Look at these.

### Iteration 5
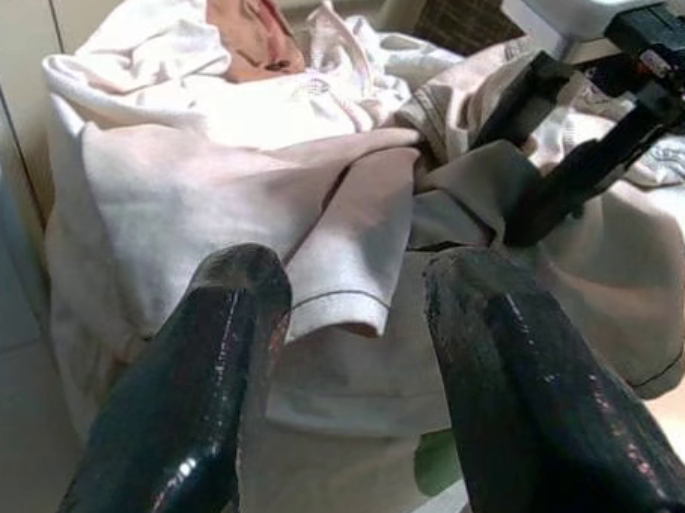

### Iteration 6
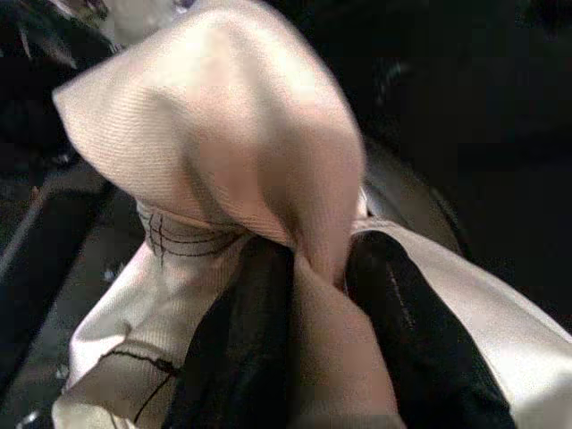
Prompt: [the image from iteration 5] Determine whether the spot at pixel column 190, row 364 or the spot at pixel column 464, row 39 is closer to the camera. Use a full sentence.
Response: Looking at the spot at pixel column 190, row 364 and the spot at pixel column 464, row 39, the camera sits closer to the spot at pixel column 190, row 364.

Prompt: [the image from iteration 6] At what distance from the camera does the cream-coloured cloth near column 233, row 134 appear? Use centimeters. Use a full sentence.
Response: The distance between the lens and the cream-coloured cloth near column 233, row 134 is 7.2cm.

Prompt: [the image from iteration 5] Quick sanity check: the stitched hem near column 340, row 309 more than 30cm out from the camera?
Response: no

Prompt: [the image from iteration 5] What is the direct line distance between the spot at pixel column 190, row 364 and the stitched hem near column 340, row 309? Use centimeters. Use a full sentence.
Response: The distance of the spot at pixel column 190, row 364 from the stitched hem near column 340, row 309 is about 16.6cm.

